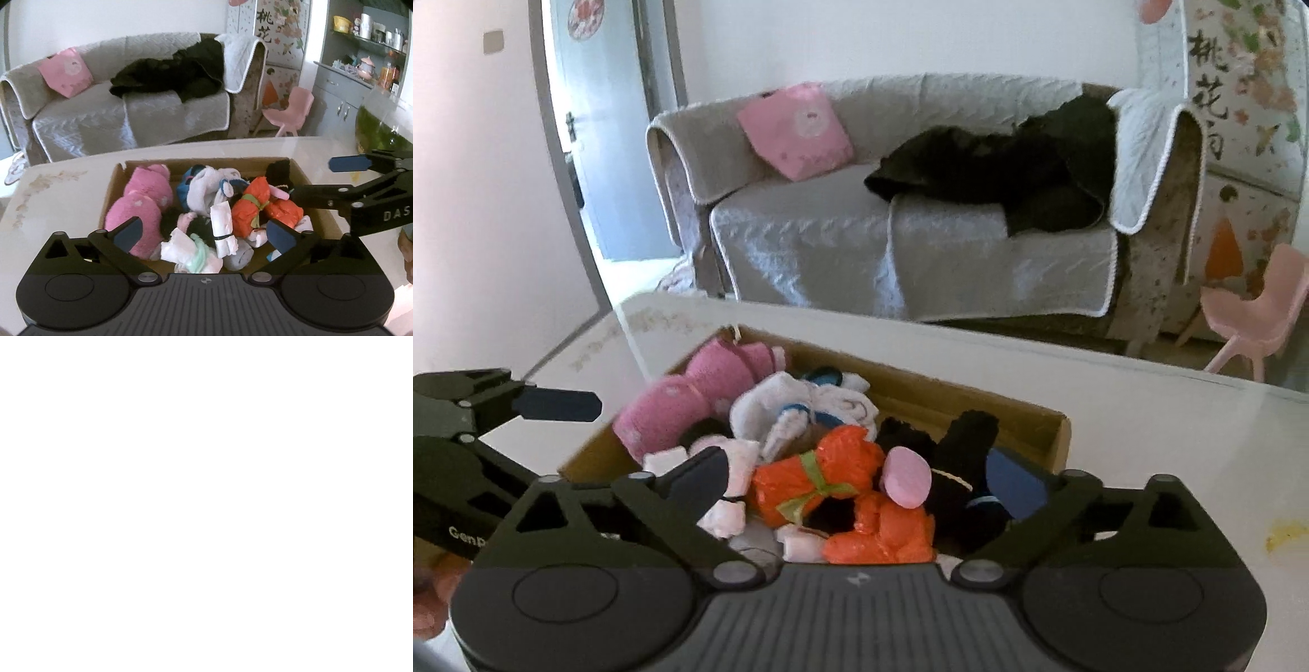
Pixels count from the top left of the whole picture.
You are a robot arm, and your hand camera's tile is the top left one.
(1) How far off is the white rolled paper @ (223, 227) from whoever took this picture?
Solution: 0.206 metres.
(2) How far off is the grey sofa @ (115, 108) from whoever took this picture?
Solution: 0.904 metres.
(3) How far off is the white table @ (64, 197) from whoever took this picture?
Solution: 0.310 metres.
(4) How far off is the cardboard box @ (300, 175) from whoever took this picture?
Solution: 0.325 metres.
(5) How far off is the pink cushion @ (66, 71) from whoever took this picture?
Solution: 0.906 metres.
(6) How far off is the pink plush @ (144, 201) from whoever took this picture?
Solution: 0.230 metres.
